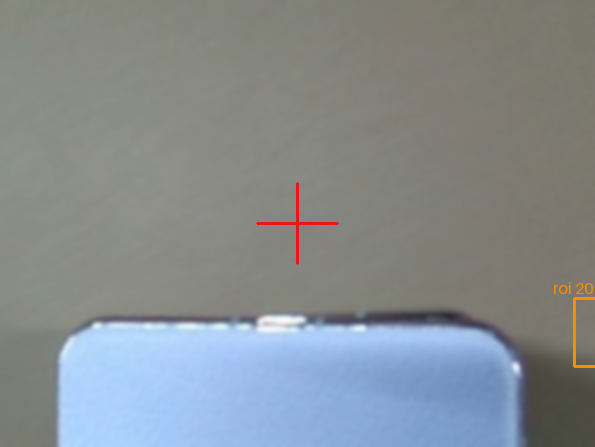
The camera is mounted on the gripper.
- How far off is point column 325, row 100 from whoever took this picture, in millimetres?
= 194
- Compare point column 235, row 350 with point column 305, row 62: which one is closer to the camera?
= point column 235, row 350
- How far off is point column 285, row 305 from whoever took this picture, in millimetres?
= 191
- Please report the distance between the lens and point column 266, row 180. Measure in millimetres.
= 194
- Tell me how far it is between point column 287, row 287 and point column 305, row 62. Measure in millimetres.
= 49
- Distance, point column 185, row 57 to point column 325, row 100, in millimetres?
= 33
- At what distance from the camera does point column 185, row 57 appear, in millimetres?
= 199
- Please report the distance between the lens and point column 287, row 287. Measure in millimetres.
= 191
